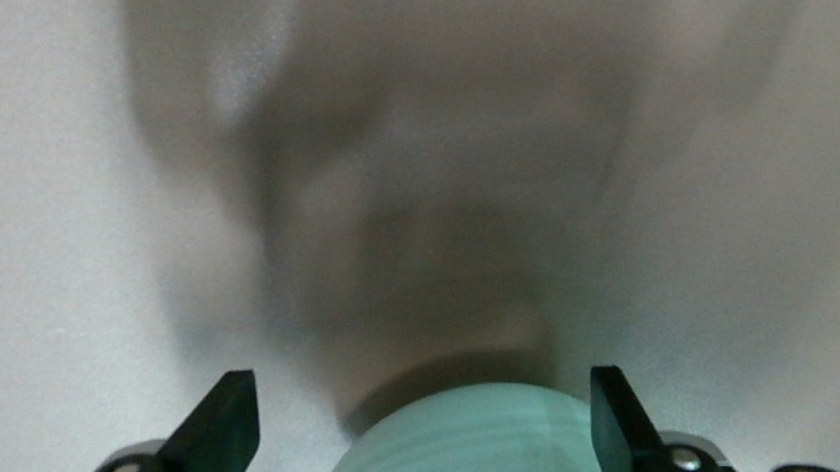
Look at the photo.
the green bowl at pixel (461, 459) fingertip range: 2.5 cm
